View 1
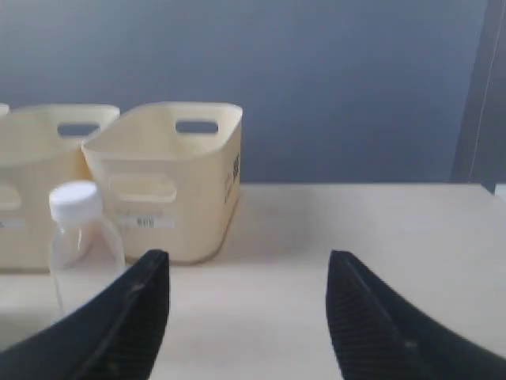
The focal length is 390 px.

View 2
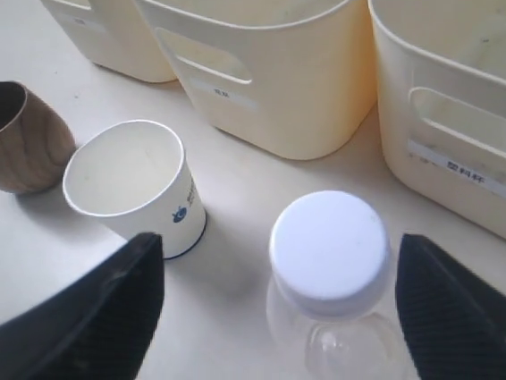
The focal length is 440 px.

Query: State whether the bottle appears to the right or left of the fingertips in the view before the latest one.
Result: Left
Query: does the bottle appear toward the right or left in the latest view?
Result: Right
